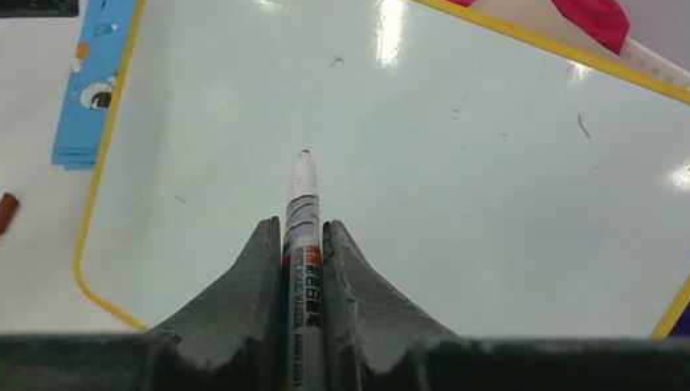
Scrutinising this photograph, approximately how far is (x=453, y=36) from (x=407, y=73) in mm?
30

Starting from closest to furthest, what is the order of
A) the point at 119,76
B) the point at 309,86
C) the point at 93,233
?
the point at 309,86
the point at 119,76
the point at 93,233

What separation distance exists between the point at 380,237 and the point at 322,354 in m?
0.232

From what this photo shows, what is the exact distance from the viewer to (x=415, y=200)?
12.64 inches

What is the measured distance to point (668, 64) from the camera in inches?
21.54

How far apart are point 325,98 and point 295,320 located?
0.227 metres

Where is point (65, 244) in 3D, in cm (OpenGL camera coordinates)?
(-23.3, -4.1, -46.4)

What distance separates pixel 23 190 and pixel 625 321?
0.472 m

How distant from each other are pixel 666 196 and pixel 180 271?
0.286 m

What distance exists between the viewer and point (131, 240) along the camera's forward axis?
1.272 ft

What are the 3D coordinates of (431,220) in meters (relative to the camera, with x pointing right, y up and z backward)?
(0.047, -0.014, -0.321)

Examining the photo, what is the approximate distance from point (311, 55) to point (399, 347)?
0.876 feet

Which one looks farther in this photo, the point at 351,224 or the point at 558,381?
the point at 351,224

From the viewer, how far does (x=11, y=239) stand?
1.512 ft

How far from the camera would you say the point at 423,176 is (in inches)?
12.47

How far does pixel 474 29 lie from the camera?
0.955 feet

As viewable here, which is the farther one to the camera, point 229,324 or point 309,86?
point 309,86

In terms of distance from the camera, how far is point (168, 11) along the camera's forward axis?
13.31 inches

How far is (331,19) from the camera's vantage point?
0.311m

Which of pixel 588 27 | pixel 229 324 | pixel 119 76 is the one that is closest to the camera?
pixel 229 324

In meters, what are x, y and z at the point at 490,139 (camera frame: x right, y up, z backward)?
(0.075, 0.029, -0.301)

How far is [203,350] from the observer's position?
6.9 centimetres

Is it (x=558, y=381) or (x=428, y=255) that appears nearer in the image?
(x=558, y=381)
